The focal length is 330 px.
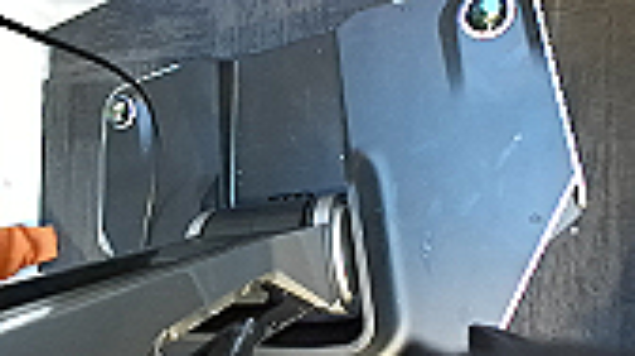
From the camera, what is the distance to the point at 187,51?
2.715 ft

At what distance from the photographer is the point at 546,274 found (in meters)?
0.601

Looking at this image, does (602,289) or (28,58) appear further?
(28,58)

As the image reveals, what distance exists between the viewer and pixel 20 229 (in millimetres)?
904

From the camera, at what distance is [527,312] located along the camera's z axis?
1.998 ft

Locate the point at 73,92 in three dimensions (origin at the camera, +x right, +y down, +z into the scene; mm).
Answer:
(-675, -254, 943)

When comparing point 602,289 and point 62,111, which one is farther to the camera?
point 62,111

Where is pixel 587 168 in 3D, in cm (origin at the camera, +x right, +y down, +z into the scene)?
(49.3, -2.2, 57.8)

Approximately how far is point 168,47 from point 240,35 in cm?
20.8

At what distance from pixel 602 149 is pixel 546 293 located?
27.4 cm

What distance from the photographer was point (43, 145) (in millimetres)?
985

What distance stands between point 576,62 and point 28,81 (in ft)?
4.426

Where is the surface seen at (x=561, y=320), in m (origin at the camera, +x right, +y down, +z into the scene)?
(0.457, 0.251, 0.591)

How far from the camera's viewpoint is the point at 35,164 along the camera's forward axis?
0.984 metres

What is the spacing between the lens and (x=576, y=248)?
23.05 inches

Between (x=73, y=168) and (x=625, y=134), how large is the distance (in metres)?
1.276

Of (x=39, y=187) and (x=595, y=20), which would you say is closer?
(x=595, y=20)

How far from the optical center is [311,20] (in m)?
0.730

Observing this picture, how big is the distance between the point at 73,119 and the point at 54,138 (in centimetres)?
9.4

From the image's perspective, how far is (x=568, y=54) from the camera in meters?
0.584

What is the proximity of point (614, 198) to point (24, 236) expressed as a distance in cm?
136.2
